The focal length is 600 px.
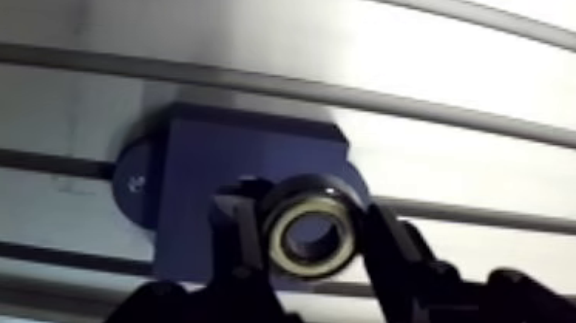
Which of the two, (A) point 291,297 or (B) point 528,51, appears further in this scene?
(A) point 291,297

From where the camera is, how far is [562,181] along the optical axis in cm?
30.1

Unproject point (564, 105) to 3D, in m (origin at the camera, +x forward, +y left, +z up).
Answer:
(0.284, -0.145, 0.029)

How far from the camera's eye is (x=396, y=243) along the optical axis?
6.07 inches

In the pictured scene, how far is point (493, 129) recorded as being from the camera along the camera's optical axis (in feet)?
0.943

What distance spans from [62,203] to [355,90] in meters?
0.147

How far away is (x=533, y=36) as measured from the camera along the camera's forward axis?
0.273 m

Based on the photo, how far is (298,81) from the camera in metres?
0.262

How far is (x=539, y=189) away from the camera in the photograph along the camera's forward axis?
301 millimetres

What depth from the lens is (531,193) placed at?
0.987 ft

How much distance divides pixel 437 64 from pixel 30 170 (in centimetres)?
19.5

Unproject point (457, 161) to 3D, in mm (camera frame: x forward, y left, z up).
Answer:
(286, -84, 0)

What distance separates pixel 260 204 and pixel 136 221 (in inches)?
3.90

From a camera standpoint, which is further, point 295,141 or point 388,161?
point 388,161

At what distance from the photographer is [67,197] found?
0.864 ft

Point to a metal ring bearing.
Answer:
(308, 229)

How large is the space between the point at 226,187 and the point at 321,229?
7.4cm

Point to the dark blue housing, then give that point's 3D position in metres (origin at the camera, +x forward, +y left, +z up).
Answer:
(230, 161), at (0.243, 0.023, 0.000)

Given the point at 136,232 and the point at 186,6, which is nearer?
the point at 186,6
